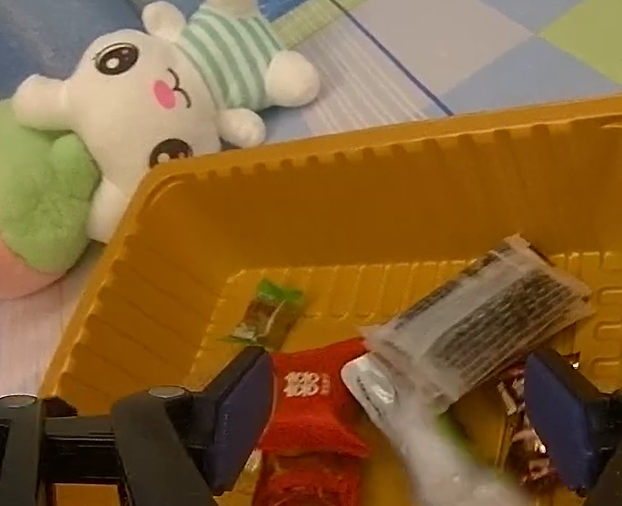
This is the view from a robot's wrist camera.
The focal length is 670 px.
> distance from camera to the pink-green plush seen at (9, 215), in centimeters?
Around 42.0 centimeters.
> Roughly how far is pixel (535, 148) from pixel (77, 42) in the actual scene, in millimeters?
Just about 455 millimeters.
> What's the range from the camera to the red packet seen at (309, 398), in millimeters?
Depth: 273 millimeters.
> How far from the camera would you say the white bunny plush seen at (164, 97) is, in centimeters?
Its depth is about 42.6 centimeters.
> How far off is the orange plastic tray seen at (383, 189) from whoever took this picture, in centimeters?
30.2 centimeters.
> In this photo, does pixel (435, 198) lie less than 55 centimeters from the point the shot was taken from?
Yep
